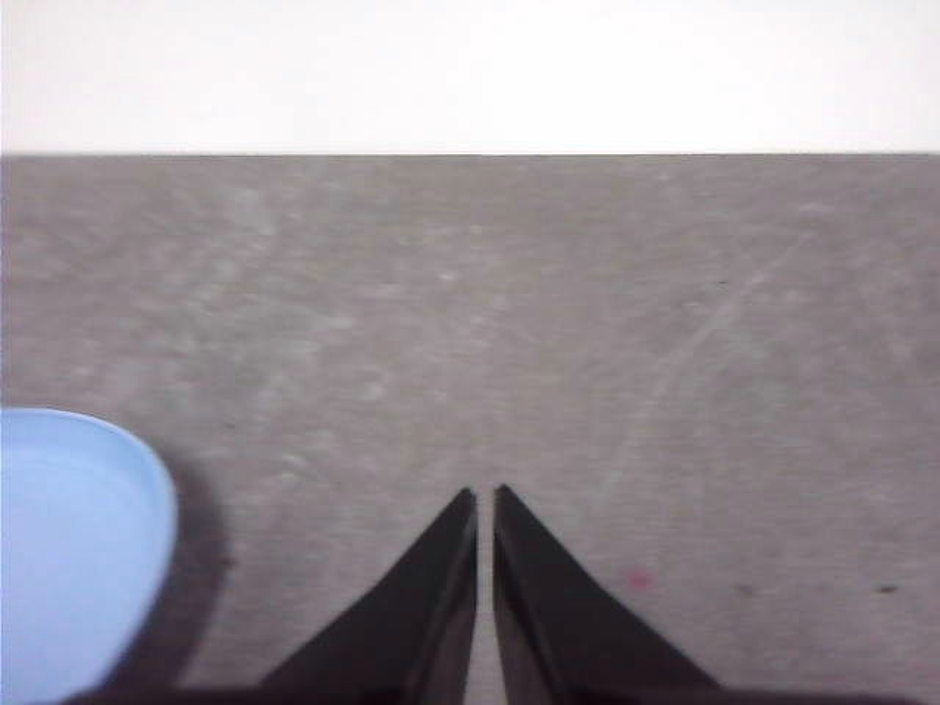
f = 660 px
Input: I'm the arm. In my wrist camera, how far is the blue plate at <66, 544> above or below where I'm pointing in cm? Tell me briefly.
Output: Just 9.4 cm down.
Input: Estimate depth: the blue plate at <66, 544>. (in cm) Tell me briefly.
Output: Roughly 26.3 cm.
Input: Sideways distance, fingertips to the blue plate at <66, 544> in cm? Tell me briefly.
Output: That's 16.5 cm to the left.
